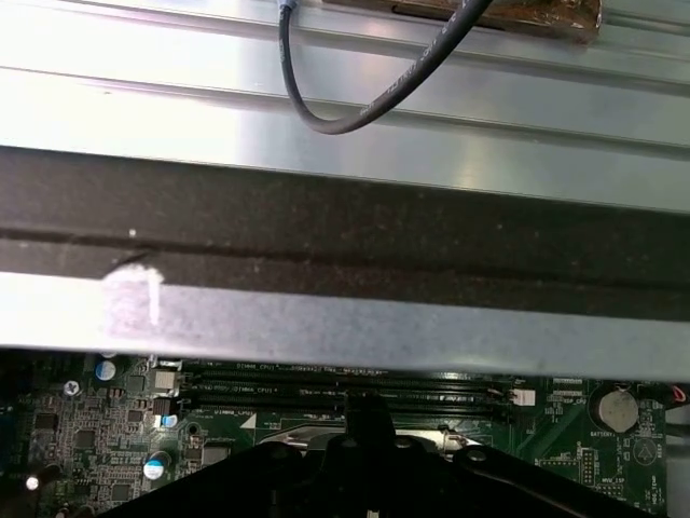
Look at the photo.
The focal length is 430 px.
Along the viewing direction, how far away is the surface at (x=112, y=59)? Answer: Estimated at 22.0 centimetres.
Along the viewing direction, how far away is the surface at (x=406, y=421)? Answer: Estimated at 19.3 centimetres.
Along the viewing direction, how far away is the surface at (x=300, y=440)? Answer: Estimated at 18.6 centimetres.
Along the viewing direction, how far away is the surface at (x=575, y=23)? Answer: Estimated at 24.4 centimetres.
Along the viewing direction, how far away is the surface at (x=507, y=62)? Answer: Estimated at 24.6 centimetres.
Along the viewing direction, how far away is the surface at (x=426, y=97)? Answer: Estimated at 23.8 centimetres.
